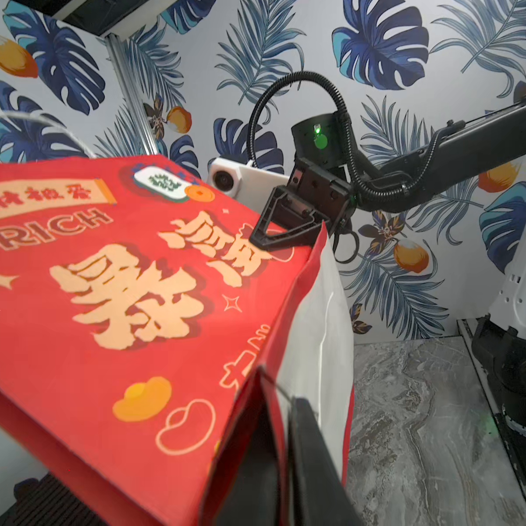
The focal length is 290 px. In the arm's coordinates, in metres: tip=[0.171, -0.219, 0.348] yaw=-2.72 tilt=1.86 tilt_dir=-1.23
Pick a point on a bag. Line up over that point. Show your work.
Bag: pixel (79, 286)
Spot straight below the gripper: (288, 415)
Error right in the image ≈ -0.080 m
Error up in the image ≈ 0.040 m
Image right, in the arm's axes = (cos(yaw), sin(yaw)) = (cos(-2.72), sin(-2.72)) = (-0.912, -0.409)
Image up, in the arm's axes = (-sin(yaw), cos(yaw)) = (0.409, -0.912)
Move = error right × image right + error up × image up = -0.080 × (-0.912, -0.409) + 0.040 × (0.409, -0.912) = (0.089, -0.004) m
New position = tip + move = (0.171, -0.219) + (0.089, -0.004) = (0.260, -0.223) m
Length of the move = √(0.089² + (-0.004)²) = 0.089 m
Lined up before moving (within 0.02 m)? 0.089 ≥ 0.02, so no
